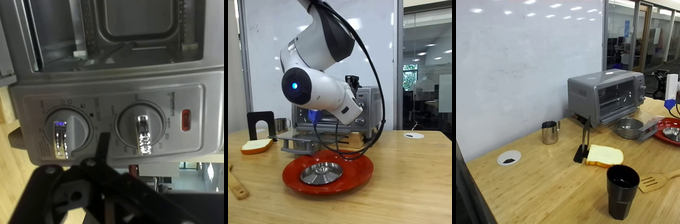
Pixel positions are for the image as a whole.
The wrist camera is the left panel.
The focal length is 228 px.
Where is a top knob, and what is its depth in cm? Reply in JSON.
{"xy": [143, 130], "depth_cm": 16.7}
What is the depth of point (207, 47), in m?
0.176
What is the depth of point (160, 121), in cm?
17.9
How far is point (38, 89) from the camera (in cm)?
18.1
